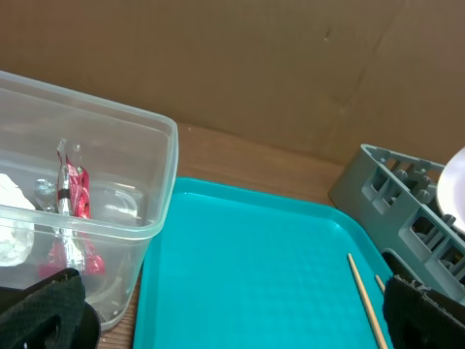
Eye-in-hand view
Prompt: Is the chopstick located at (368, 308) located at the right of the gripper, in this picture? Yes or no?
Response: Yes.

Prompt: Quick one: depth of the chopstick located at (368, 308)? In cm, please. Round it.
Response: About 34 centimetres.

